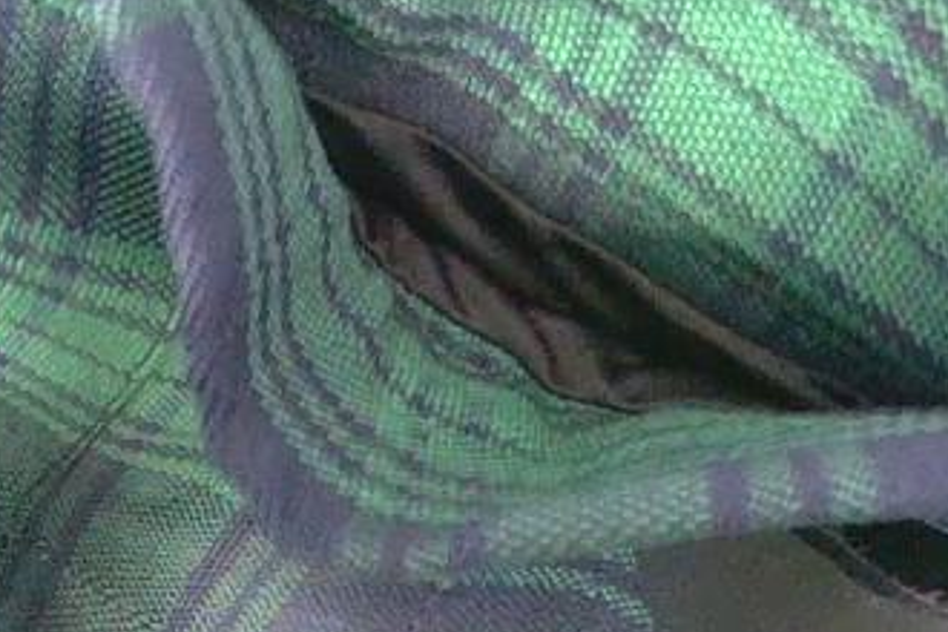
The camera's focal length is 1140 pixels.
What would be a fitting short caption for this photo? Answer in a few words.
Close-up of folded green plaid fabric
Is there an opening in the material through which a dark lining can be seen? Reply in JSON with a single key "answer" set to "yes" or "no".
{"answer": "yes"}
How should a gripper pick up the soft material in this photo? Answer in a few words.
Pinch a raised fold gently
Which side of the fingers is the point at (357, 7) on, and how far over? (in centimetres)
right 0.8 centimeters
